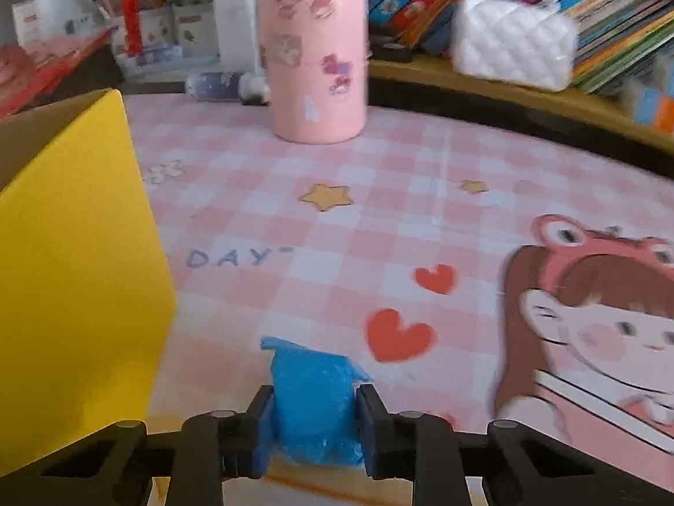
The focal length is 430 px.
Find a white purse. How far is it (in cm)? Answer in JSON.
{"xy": [514, 41], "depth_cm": 33.6}
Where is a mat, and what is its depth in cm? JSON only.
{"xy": [436, 192], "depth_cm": 29.4}
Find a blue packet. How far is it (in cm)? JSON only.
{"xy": [314, 401], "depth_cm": 13.3}
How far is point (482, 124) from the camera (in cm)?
40.9
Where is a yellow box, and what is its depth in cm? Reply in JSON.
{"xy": [29, 308], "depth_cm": 9.8}
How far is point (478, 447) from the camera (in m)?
0.089
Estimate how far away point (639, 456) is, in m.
0.149
